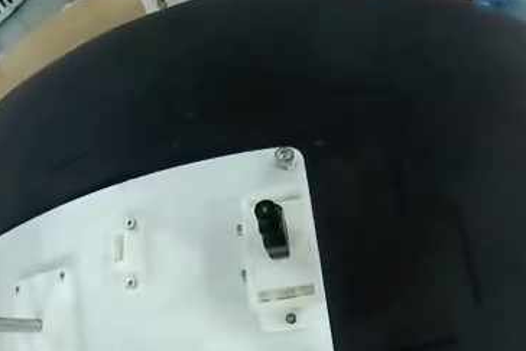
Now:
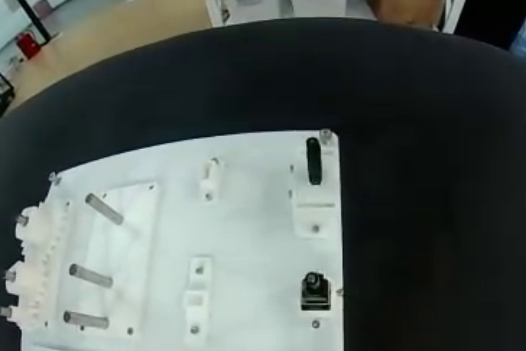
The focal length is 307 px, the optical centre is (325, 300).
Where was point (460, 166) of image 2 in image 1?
[477, 178]
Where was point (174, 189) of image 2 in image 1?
[90, 273]
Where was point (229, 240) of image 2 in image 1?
[173, 346]
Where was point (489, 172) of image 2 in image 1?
[512, 182]
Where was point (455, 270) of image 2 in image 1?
[484, 336]
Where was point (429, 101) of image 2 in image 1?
[423, 84]
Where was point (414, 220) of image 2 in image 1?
[427, 274]
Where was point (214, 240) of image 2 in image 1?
[154, 348]
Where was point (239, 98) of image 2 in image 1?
[158, 115]
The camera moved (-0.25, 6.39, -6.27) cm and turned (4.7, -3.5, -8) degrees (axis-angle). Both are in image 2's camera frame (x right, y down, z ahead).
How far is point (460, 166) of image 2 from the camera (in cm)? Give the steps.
Same point in image 1: (477, 178)
Lens distortion: too large to triangulate
Estimated depth ≈ 21.6 cm
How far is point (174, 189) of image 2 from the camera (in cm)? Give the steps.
Same point in image 1: (90, 273)
Lens distortion: too large to triangulate
Estimated depth ≈ 20.4 cm
